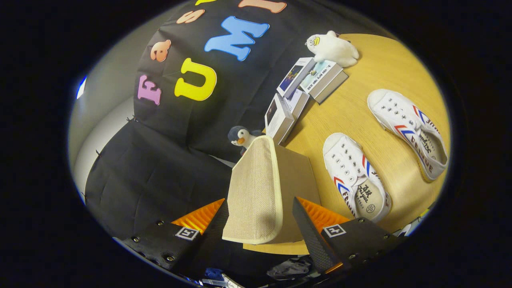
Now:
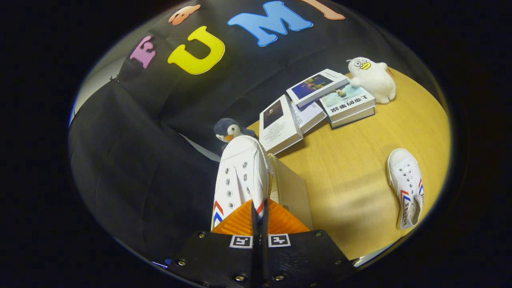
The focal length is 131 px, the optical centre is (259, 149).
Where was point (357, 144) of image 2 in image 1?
[341, 107]
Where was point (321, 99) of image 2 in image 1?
[301, 84]
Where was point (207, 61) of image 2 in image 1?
[207, 87]
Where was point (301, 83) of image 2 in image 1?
[285, 78]
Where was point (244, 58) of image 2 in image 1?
[234, 76]
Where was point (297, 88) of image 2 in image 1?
[283, 84]
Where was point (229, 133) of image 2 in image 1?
[239, 137]
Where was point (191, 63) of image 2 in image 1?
[195, 92]
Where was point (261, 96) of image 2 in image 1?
[262, 102]
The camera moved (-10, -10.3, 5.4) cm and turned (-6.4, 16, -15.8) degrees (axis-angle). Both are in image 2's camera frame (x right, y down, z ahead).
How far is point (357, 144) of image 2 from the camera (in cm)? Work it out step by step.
Match in image 1: (341, 107)
Lens distortion: too large to triangulate
Depth: about 30.2 cm
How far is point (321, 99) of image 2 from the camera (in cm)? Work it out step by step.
Match in image 1: (301, 84)
Lens distortion: too large to triangulate
Depth: about 39.8 cm
